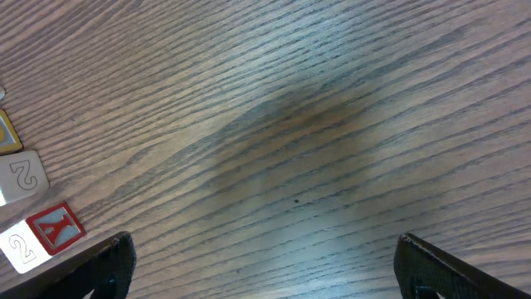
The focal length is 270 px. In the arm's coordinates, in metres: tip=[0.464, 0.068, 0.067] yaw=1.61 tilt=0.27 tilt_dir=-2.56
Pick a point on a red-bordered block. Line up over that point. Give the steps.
Red-bordered block: pixel (54, 224)
Going straight down, the gripper lands at: (280, 181)
Error right in the image: about -0.152 m
Error up in the image: about -0.034 m
Image right, in the arm's axes = (cos(yaw), sin(yaw)) = (cos(1.61), sin(1.61)) = (-0.039, 0.999)
Image up, in the arm's axes = (-sin(yaw), cos(yaw)) = (-0.999, -0.039)
Move = error right * image right + error up * image up = -0.152 * (-0.039, 0.999) + (-0.034) * (-0.999, -0.039) = (0.040, -0.151) m
New position = tip + move = (0.464, 0.068) + (0.040, -0.151) = (0.504, -0.083) m
Length of the move = sqrt(0.040^2 + (-0.151)^2) = 0.156 m
Lined up before the move (within 0.02 m)? 0.156 >= 0.02, so no
